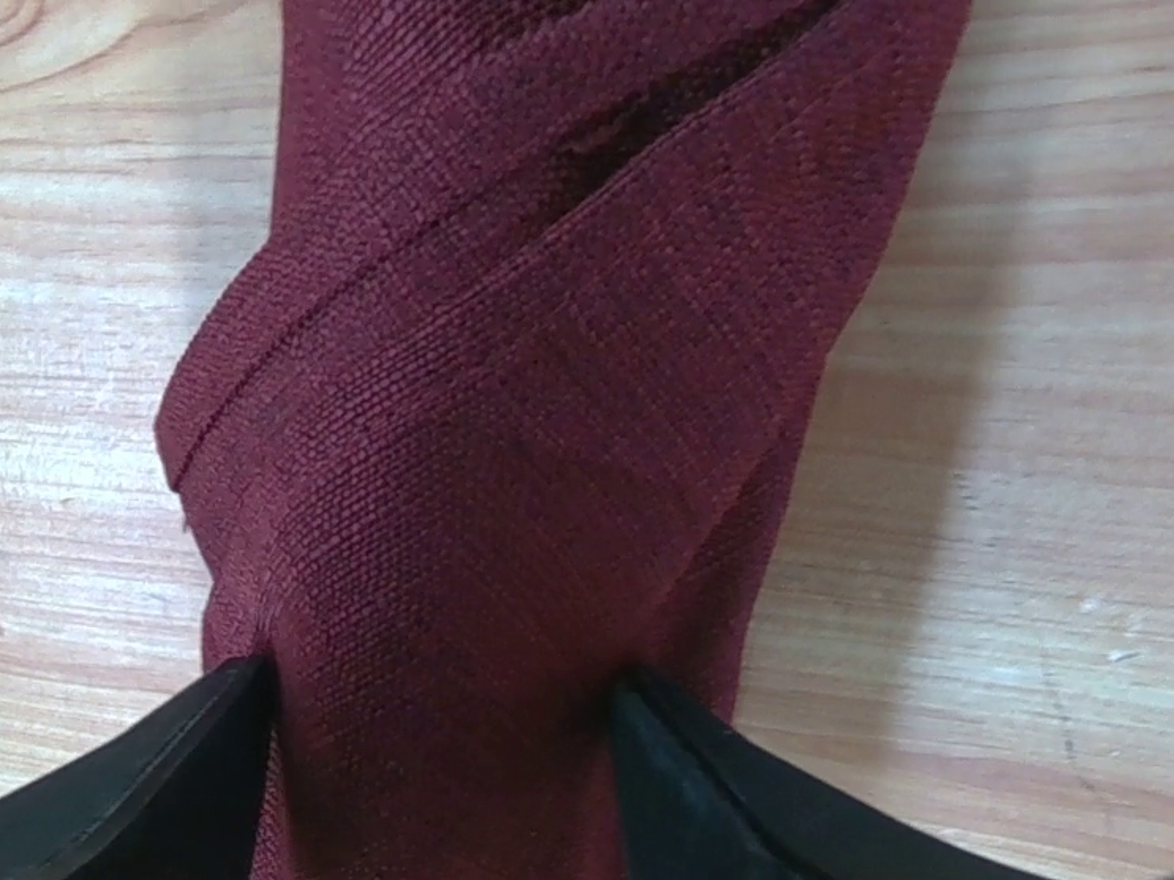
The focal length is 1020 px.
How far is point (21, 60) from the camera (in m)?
0.14
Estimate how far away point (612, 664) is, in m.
0.13
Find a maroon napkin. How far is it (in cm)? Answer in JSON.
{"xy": [487, 408], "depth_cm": 11.3}
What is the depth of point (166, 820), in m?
0.10
